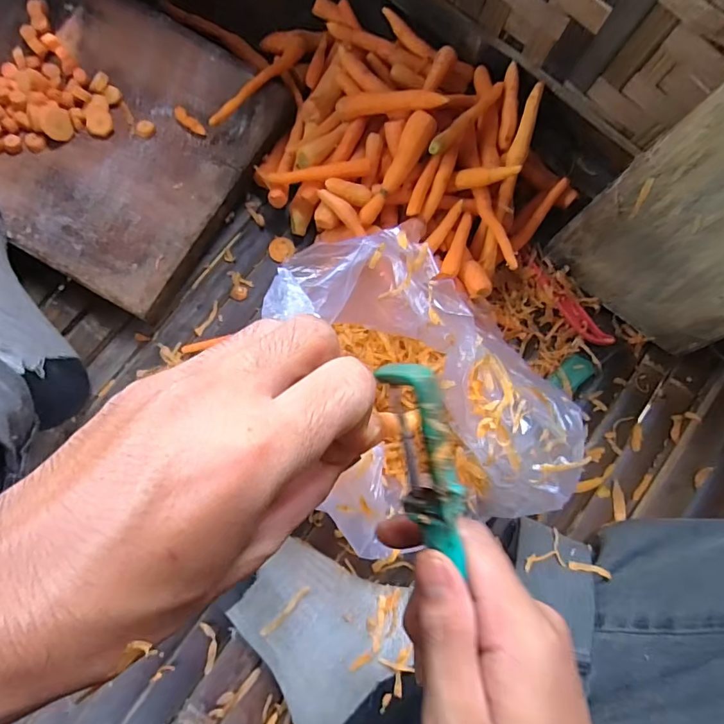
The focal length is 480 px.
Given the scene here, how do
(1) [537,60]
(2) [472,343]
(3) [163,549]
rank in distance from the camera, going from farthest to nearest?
(1) [537,60] > (2) [472,343] > (3) [163,549]

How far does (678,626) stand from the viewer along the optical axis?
312mm

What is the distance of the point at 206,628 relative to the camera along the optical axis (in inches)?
14.94

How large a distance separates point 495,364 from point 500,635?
147 mm

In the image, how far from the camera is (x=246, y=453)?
0.123 meters

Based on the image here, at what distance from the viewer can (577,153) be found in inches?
17.09

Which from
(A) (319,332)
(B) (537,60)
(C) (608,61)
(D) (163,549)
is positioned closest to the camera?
(D) (163,549)

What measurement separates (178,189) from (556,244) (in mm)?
319

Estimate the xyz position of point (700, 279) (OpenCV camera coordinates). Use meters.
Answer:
(0.258, -0.063, 0.366)

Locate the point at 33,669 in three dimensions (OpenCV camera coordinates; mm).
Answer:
(-76, 71, 111)

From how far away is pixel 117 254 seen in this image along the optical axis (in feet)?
1.227

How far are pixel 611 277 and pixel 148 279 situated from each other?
1.240 ft

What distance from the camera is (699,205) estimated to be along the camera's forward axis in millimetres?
330

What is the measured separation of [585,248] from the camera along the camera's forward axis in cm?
40.1

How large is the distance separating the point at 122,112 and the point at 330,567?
1.318ft

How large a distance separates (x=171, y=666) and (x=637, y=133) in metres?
0.571

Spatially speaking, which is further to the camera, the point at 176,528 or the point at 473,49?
the point at 473,49

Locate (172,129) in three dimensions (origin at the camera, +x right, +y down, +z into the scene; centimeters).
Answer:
(-15.9, -19.5, 40.3)

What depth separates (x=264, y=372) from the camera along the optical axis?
142 millimetres

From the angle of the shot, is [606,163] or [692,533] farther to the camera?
[606,163]

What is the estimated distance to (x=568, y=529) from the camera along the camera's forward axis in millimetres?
416

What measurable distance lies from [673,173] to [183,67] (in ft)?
1.268

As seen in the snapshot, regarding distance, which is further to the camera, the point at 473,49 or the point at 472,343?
the point at 473,49
